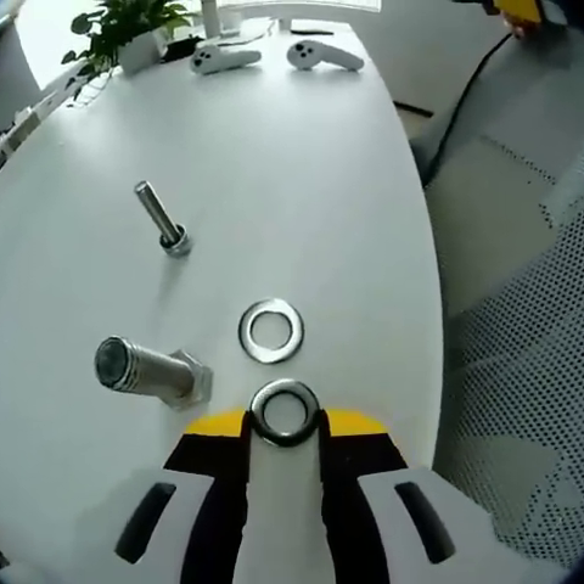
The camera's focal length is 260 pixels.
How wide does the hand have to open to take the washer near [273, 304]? About 4 centimeters.
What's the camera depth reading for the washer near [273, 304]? About 15 centimeters.
